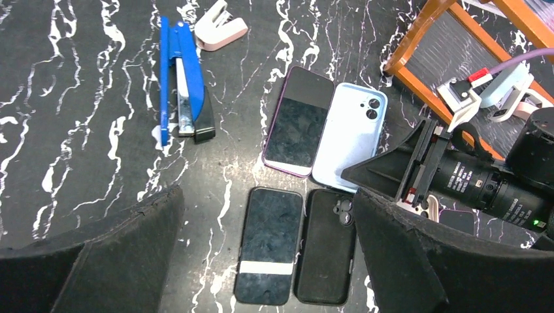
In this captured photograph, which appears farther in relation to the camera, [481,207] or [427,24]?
[427,24]

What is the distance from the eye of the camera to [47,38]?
321 mm

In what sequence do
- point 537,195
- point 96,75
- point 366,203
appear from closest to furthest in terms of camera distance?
point 366,203
point 537,195
point 96,75

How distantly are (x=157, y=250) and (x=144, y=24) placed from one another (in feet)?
1.092

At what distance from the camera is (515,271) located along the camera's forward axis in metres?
0.050

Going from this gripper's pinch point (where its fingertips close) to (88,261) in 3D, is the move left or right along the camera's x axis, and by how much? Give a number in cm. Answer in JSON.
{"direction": "left", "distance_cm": 4.5}

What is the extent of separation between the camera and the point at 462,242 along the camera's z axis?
75 millimetres

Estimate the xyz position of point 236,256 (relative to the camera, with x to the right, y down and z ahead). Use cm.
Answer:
(-4.5, 12.3, 35.5)

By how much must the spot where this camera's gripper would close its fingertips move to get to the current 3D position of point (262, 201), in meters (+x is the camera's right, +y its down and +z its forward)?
(-0.010, 0.036, 0.213)

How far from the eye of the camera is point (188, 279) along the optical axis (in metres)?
0.337

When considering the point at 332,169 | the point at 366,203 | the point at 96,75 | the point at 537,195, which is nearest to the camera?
the point at 366,203

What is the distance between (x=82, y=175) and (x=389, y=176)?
0.352 meters

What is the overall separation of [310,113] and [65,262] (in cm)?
35.7

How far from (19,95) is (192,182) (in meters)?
0.211

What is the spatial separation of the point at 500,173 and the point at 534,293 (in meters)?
0.292

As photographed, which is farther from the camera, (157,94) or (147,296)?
(157,94)

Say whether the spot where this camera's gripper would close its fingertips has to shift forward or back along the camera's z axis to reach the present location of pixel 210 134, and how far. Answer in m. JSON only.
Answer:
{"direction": "forward", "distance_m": 0.189}

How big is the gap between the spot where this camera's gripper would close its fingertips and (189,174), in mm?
223

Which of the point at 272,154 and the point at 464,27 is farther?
the point at 464,27

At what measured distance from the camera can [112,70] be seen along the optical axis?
1.103 ft

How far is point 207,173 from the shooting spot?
1.163 feet

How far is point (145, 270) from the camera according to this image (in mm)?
105

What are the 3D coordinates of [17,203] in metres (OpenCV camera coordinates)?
(-0.272, 0.047, 0.299)

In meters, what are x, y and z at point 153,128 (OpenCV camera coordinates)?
(-0.144, -0.038, 0.343)

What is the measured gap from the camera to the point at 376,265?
11.6 centimetres

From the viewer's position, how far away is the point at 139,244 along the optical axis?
0.101 m

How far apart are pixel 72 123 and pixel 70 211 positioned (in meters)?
0.100
